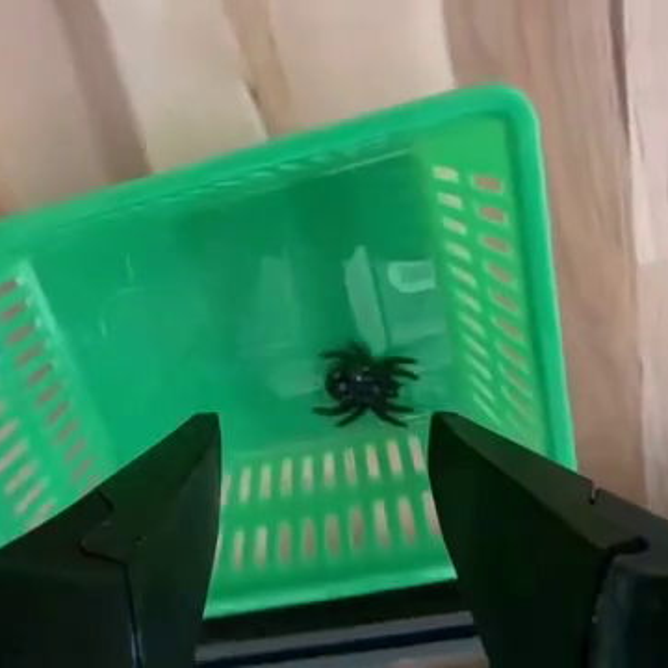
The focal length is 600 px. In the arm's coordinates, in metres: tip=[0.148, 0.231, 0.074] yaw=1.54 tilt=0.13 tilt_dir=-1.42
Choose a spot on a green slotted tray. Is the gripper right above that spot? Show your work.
Green slotted tray: at (119, 353)
Going straight down, the gripper lands at: (346, 295)
Gap right in the image: about -0.073 m
Gap up in the image: about -0.022 m
Image right, in the arm's axes = (cos(yaw), sin(yaw)) = (cos(1.54), sin(1.54)) = (0.031, 1.000)
Image up, in the arm's axes = (-sin(yaw), cos(yaw)) = (-1.000, 0.031)
Move = gap right * image right + gap up * image up = -0.073 * (0.031, 1.000) + (-0.022) * (-1.000, 0.031) = (0.020, -0.074) m
Target = tip + move = (0.148, 0.231) + (0.020, -0.074) = (0.168, 0.157) m
Length of the move = sqrt(0.020^2 + (-0.074)^2) = 0.077 m
Lined up (within 0.02 m)? 0.077 >= 0.02, so no
